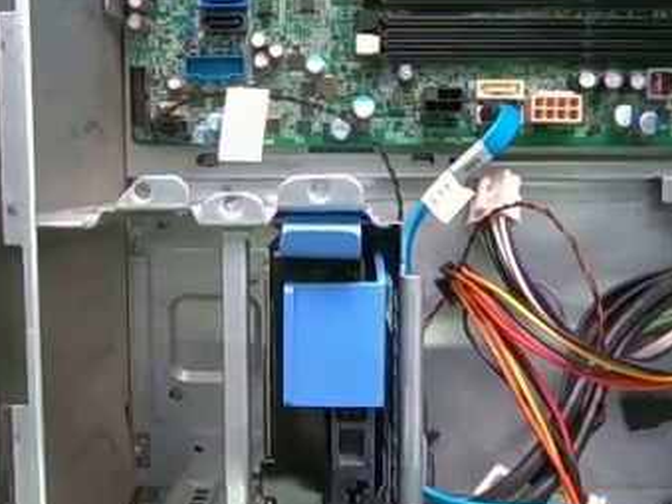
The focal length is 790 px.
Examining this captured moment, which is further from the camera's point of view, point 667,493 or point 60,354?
point 667,493

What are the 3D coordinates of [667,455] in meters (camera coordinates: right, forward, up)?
(0.138, 0.329, -0.085)

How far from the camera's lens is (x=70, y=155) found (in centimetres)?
24.6

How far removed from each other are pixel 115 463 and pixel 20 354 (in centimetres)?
14.0

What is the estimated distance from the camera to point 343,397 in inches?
6.49

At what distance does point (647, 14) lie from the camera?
0.960ft

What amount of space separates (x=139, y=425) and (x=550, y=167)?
0.20 meters

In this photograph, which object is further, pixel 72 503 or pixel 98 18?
pixel 98 18

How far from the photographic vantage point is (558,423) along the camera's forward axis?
254mm

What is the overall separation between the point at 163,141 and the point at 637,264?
19.4 cm

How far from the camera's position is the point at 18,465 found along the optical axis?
6.17 inches

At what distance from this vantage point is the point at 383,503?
17.4 cm

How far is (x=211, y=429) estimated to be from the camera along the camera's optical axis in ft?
1.07

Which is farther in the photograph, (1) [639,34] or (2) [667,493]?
(2) [667,493]

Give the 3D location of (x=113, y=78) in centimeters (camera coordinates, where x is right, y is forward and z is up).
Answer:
(-8.2, 28.8, 6.4)

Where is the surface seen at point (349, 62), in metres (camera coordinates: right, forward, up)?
(0.005, 0.296, 0.072)

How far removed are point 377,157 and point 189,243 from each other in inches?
3.31

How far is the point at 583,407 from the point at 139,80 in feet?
0.65

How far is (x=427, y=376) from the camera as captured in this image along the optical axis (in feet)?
1.06

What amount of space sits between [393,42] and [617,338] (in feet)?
0.43

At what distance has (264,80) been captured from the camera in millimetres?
297

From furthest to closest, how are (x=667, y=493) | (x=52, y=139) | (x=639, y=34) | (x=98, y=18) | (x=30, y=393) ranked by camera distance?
(x=667, y=493) → (x=639, y=34) → (x=98, y=18) → (x=52, y=139) → (x=30, y=393)

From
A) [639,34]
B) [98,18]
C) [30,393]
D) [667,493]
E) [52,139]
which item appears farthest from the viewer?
[667,493]
